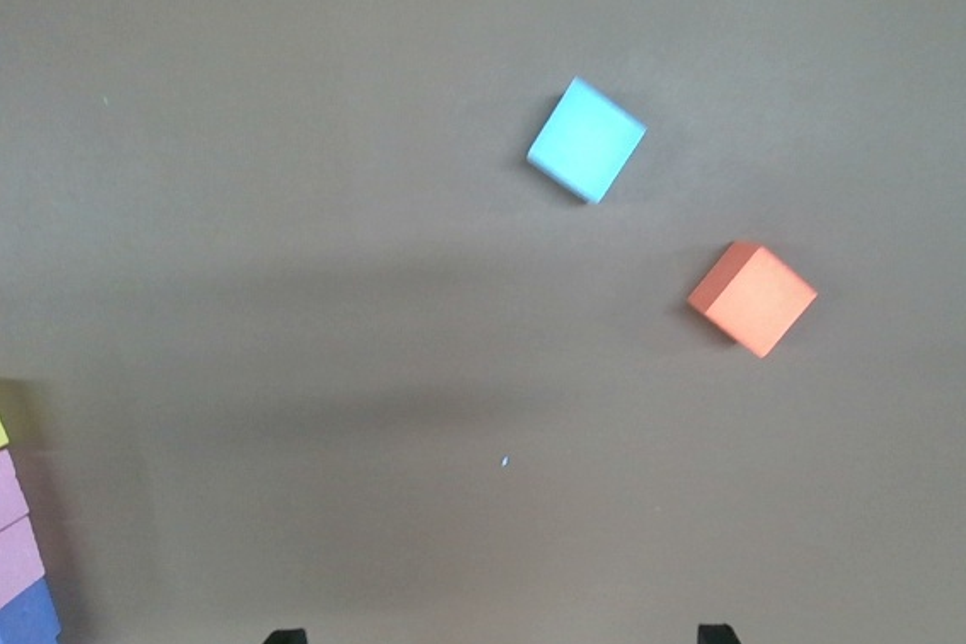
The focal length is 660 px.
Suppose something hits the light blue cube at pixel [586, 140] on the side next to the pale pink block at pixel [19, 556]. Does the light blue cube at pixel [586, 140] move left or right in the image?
right
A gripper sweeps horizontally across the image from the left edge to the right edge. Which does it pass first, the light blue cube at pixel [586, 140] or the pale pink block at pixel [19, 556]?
the pale pink block
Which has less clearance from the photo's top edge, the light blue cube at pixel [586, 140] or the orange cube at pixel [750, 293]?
the light blue cube
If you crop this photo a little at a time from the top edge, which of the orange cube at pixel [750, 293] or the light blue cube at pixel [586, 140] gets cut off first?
the light blue cube
